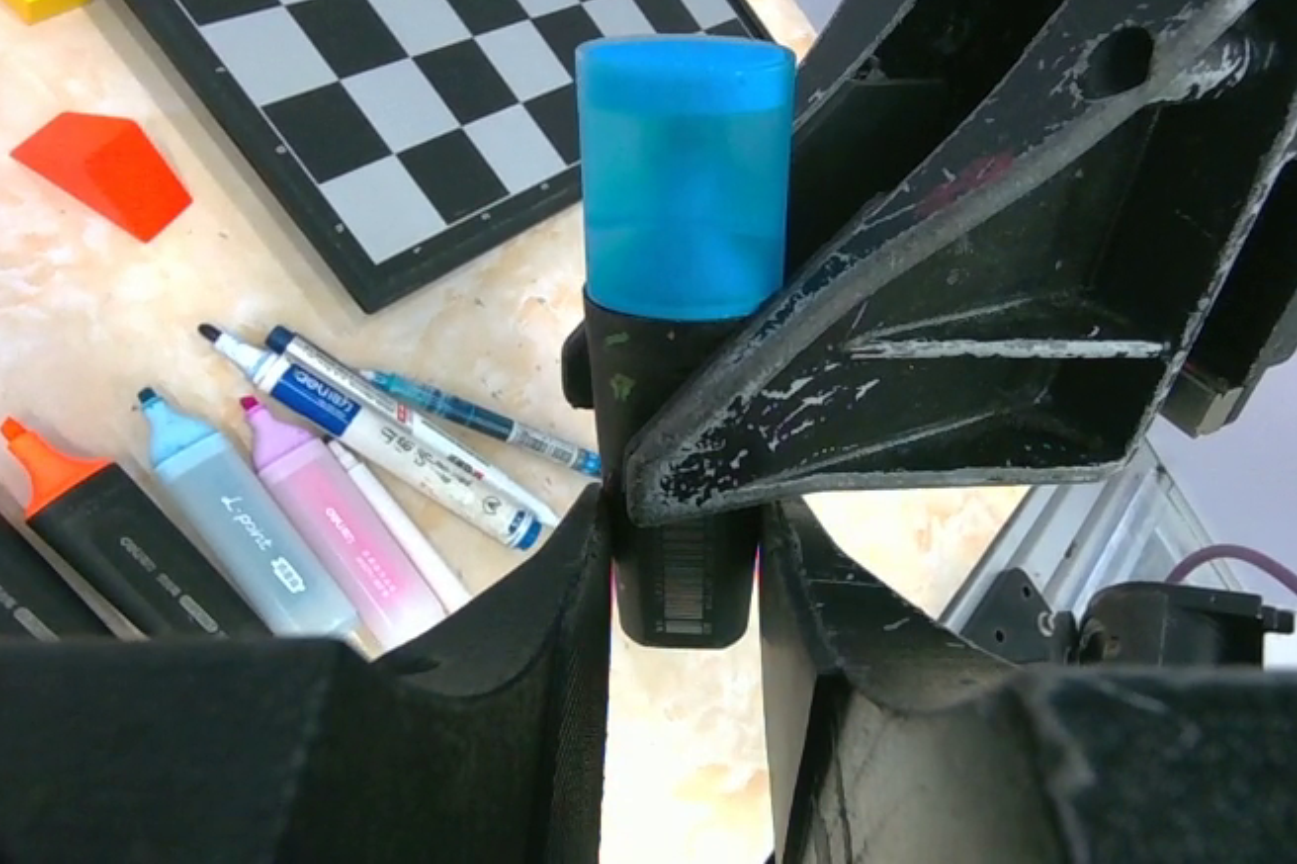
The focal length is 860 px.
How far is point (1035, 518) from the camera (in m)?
0.530
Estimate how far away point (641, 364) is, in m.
0.113
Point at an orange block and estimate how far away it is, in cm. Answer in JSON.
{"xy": [95, 157], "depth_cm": 27.6}
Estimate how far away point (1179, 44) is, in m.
0.092
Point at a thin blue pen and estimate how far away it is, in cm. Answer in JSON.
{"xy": [410, 390], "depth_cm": 32.5}
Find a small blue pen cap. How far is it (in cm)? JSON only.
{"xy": [689, 97], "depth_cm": 9.5}
